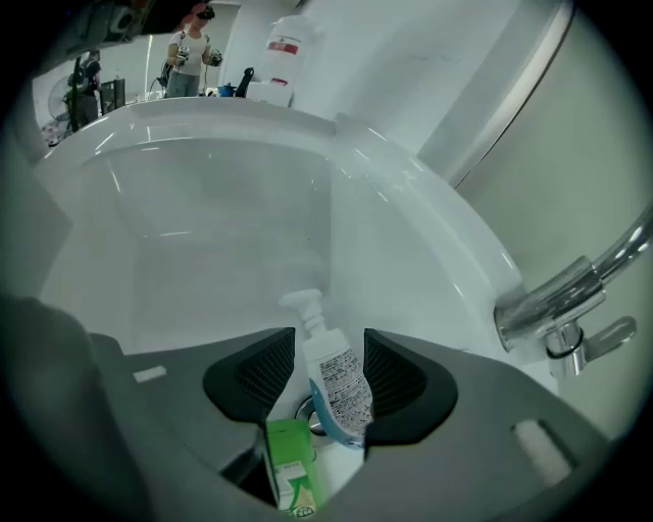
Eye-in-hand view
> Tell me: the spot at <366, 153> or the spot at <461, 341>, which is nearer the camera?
the spot at <461, 341>
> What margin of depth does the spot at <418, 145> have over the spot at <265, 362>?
11.6 cm
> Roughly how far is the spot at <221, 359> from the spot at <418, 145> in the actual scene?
30.4 cm
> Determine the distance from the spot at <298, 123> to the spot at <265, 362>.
34.1 cm
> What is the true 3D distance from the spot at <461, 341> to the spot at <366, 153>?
29.7 cm
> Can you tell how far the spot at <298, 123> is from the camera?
23.1 cm
